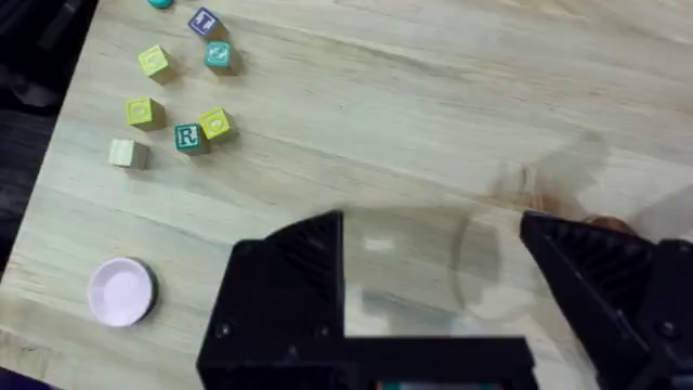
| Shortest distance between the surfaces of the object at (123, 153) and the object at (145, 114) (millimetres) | 18 |
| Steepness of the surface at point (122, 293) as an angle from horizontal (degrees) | 1 |
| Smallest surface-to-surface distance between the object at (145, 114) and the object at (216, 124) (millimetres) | 60 |
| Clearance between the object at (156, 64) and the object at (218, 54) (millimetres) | 45 |
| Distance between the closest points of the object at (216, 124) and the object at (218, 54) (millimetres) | 49 |
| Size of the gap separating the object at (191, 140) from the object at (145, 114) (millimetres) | 35 |
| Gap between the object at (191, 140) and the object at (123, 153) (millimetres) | 51 |
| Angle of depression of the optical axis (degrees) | 81 |
